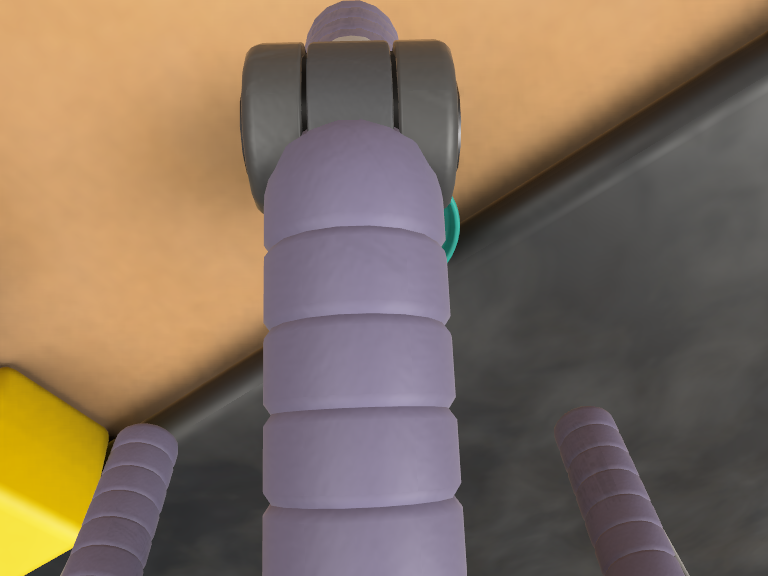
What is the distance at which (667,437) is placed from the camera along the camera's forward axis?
0.283 m

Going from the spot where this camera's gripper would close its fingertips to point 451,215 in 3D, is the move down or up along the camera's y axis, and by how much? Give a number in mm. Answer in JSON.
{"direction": "up", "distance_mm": 27}

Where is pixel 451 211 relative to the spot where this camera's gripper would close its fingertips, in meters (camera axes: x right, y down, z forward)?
(0.020, -0.027, 0.018)

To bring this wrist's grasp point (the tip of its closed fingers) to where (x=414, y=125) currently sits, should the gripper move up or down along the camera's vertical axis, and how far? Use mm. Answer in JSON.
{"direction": "up", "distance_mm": 21}

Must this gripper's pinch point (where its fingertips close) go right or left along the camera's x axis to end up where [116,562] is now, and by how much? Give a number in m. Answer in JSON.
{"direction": "left", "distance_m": 0.045}

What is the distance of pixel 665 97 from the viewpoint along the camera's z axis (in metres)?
0.197

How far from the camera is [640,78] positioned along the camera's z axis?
20.0 centimetres

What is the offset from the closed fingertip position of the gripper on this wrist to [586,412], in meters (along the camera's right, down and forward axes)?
(0.049, 0.018, 0.011)

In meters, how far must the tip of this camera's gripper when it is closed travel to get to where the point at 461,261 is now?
0.083

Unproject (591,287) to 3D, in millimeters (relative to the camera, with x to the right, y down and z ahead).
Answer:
(71, 0, 222)

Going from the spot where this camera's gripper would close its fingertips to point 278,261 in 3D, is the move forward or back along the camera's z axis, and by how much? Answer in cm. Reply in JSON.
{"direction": "back", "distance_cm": 8.8}

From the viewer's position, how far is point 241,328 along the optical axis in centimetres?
23.3

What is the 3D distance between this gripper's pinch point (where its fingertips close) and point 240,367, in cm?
11.0

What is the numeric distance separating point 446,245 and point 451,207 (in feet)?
0.040

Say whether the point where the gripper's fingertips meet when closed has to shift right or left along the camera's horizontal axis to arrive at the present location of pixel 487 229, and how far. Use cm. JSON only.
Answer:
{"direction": "right", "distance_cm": 3.7}

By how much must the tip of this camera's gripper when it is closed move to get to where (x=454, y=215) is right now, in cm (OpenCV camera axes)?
(2.1, -2.6, 1.7)

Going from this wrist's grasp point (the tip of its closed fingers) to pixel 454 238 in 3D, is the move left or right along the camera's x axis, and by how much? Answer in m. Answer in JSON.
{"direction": "right", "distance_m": 0.021}

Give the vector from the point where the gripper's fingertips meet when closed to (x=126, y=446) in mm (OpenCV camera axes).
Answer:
(-51, 24, 5)
